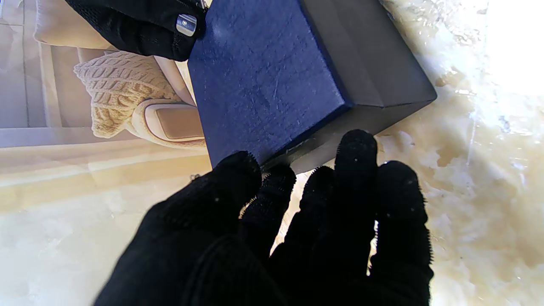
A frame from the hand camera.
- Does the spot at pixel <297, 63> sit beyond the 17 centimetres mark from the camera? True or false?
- false
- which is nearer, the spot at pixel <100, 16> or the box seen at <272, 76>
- the box seen at <272, 76>
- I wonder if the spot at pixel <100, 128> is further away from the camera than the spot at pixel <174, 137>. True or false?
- false
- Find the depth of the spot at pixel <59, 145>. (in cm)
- 35.1 centimetres
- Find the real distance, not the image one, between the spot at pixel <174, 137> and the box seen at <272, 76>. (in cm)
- 39.2 centimetres
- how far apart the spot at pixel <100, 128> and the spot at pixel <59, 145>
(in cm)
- 6.5 centimetres
